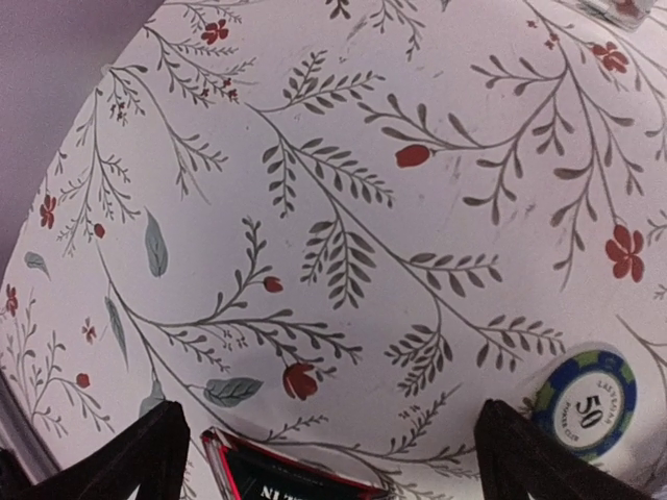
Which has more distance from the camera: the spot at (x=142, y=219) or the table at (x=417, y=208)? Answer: The spot at (x=142, y=219)
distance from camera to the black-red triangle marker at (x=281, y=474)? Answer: ~4.1 in
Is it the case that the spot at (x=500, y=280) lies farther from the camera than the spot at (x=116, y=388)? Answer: No
